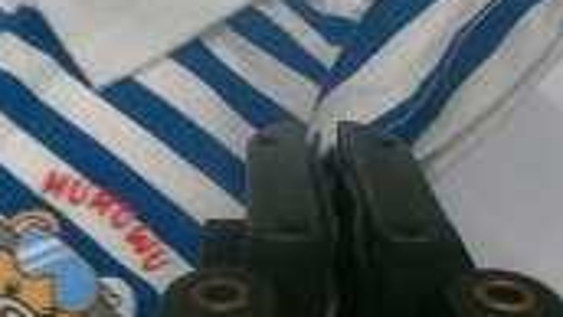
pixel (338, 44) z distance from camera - 0.184 metres
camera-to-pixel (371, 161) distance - 0.094 metres
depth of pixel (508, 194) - 0.175 metres
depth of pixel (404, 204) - 0.084 metres
